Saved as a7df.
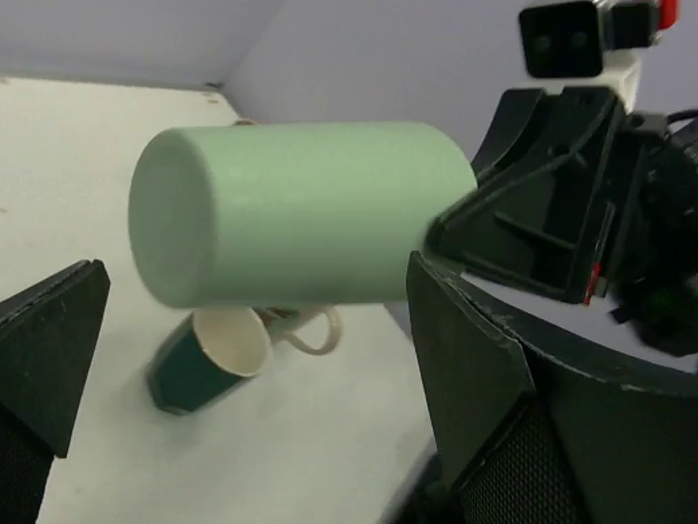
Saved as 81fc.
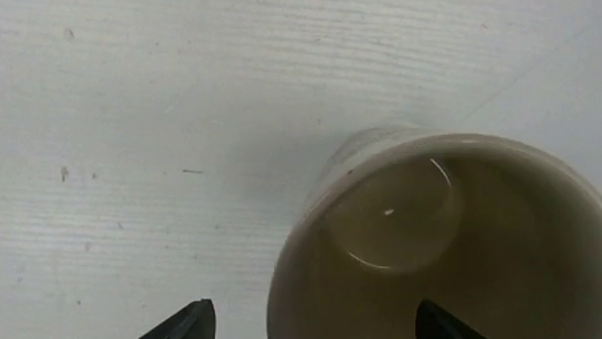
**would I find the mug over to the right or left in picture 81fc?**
Right

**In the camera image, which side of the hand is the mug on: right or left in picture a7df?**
Left

